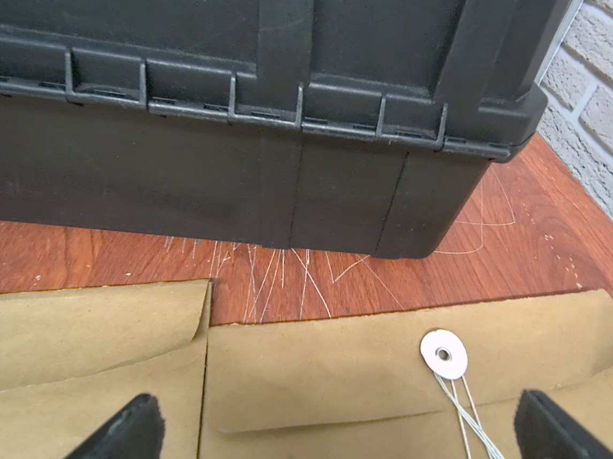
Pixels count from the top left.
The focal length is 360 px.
Query: Is my end effector aligned on the small disc at pixel <443, 350> inside 0.04 meters?
Result: No
Query: Quick one: depth of the small disc at pixel <443, 350>? Give it in metres.
Result: Roughly 0.193 meters.
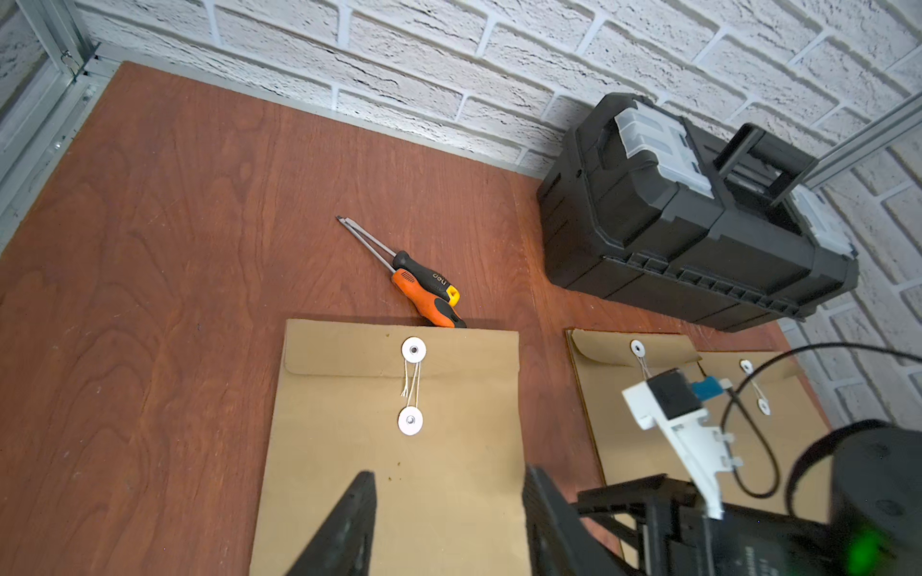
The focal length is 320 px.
Query: Is my end effector aligned on the orange screwdriver at pixel <437, 310> inside 0.05 meters?
Result: No
Query: Quick one: depth of the orange screwdriver at pixel <437, 310>? Give it in metres.
Result: Roughly 0.353 meters.
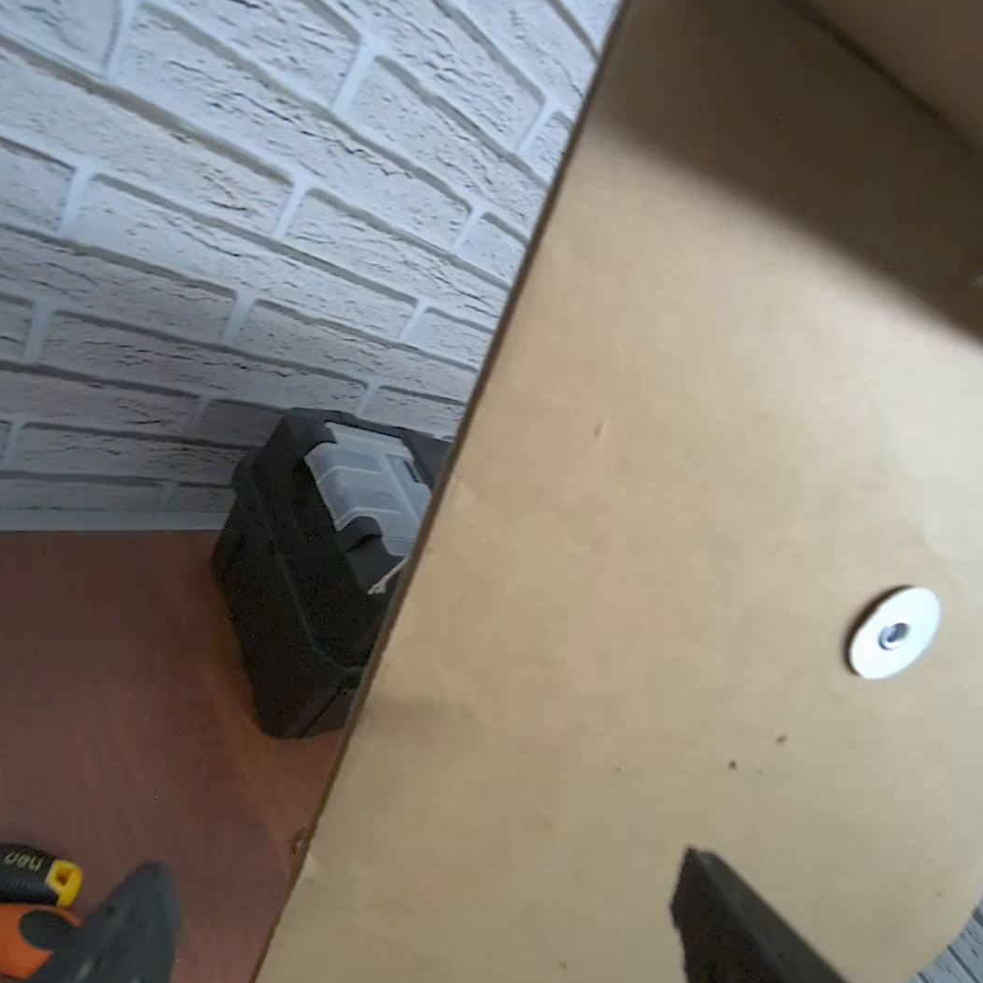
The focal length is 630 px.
Query: Quick one: depth of the black toolbox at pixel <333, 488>? Give it in metres.
Result: Roughly 0.446 meters.
